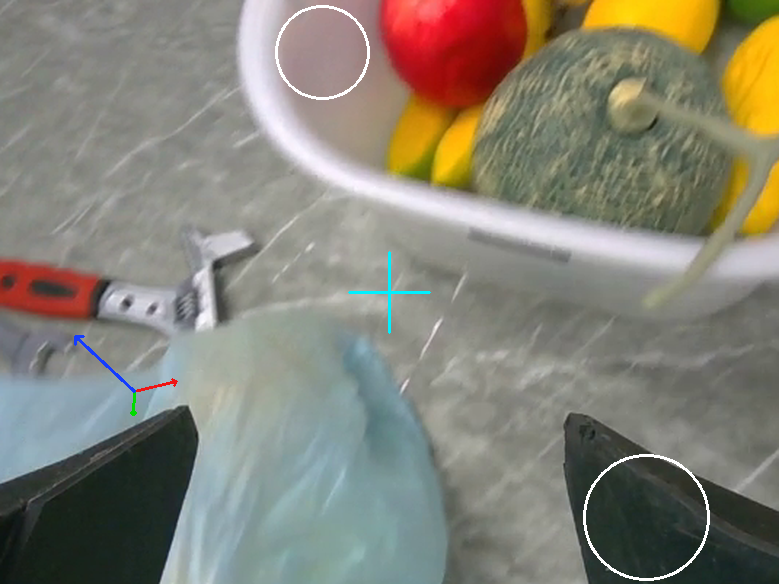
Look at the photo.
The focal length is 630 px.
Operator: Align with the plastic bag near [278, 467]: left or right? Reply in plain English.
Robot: Left.
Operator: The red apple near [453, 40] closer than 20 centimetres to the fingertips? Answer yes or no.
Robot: No.
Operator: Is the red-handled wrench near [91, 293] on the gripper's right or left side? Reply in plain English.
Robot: Going by the photo, left.
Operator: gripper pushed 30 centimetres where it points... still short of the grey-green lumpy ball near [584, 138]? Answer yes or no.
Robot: No.
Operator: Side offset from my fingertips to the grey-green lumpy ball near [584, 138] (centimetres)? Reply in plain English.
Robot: Approximately 8.2 centimetres to the right.
